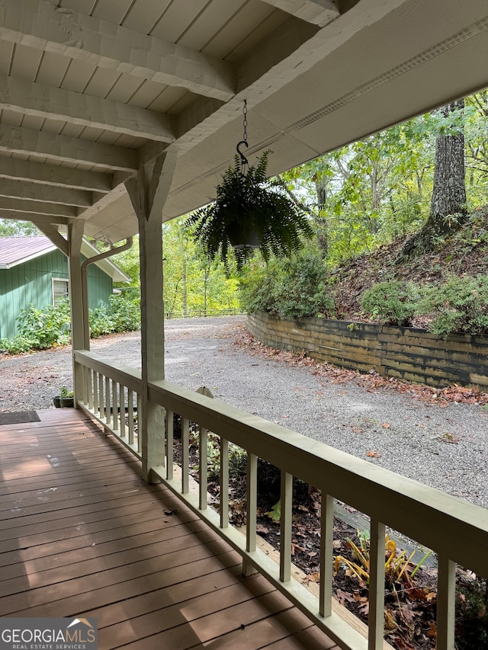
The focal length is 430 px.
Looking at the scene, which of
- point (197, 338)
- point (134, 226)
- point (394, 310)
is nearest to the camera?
point (134, 226)

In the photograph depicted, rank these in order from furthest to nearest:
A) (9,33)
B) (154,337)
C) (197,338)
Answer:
(197,338) → (154,337) → (9,33)

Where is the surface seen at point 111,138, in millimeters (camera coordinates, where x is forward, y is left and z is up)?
(2826, 863, 1218)

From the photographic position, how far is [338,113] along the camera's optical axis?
2018mm

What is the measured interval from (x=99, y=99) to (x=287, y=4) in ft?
4.30

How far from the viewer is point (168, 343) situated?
11.6 m

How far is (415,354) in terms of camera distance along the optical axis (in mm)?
5664

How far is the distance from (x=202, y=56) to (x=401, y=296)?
17.0 ft

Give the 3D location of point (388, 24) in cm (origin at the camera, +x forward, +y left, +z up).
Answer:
(148, -49, 103)

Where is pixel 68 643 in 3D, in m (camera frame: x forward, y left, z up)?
(1.62, 0.66, -1.19)

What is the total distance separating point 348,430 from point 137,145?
11.0 feet

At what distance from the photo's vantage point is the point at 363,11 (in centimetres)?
129

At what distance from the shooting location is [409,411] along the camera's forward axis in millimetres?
4816

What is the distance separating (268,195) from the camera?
6.68 ft

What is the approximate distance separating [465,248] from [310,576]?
5999 millimetres

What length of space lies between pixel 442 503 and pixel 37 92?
2.34 m

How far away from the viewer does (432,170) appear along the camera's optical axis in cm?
1133

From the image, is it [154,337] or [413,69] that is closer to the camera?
[413,69]

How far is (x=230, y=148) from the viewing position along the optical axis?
262 cm

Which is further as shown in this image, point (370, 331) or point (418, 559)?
point (370, 331)

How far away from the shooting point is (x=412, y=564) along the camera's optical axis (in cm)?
266

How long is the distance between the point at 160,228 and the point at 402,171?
3.92 meters
